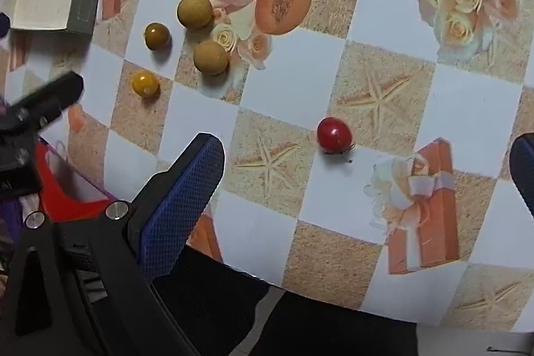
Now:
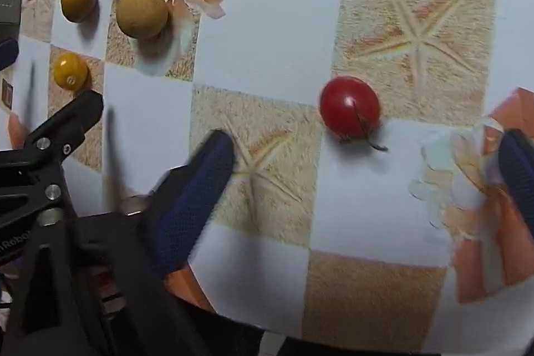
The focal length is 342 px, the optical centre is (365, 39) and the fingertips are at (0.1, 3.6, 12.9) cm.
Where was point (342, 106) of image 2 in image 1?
[330, 134]
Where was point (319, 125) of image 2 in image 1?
[315, 142]
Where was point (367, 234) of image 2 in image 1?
[335, 214]
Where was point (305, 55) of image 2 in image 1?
[311, 101]
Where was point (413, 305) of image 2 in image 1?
[359, 269]
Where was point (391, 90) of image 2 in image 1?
[360, 128]
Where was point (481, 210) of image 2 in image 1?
[408, 210]
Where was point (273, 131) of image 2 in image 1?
[287, 143]
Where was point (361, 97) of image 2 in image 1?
[341, 130]
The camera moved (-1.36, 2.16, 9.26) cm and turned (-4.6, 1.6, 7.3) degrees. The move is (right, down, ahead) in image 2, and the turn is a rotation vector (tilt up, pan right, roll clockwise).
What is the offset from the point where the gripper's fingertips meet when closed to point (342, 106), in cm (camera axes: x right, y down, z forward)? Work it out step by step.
In image 1: (330, 134)
Lens distortion: too large to triangulate
Depth by eye ≈ 11.8 cm
Right of the camera = (x − centre x) × depth ÷ focal length = (342 − 365) × 11.8 ÷ 342 = -0.8 cm
Down from the camera = (y − centre y) × depth ÷ focal length = (106 − 39) × 11.8 ÷ 342 = 2.3 cm
From the fingertips = (right, down, depth) − fingertips = (-0.8, 2.3, 11.8) − (0.1, 3.6, 12.9) = (-0.9, -1.3, -1.1) cm
If I closed now, would that point be between the fingertips? maybe
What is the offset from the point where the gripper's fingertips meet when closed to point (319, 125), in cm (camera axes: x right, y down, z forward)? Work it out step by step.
In image 1: (315, 142)
Lens distortion: small
With the camera's turn undone = (315, 142) rotated by (4.6, -1.6, -7.3) degrees = (318, 119)
Shift in y = 119 − 125 = -6 px, too small to triangulate
Depth by eye ≈ 13.5 cm
Right of the camera = (x − centre x) × depth ÷ focal length = (319 − 365) × 13.5 ÷ 342 = -1.8 cm
Down from the camera = (y − centre y) × depth ÷ focal length = (125 − 39) × 13.5 ÷ 342 = 3.4 cm
From the fingertips = (right, down, depth) − fingertips = (-1.8, 3.4, 13.5) − (0.1, 3.6, 12.9) = (-1.9, -0.2, 0.6) cm
If I closed now, would that point be between the fingertips? maybe
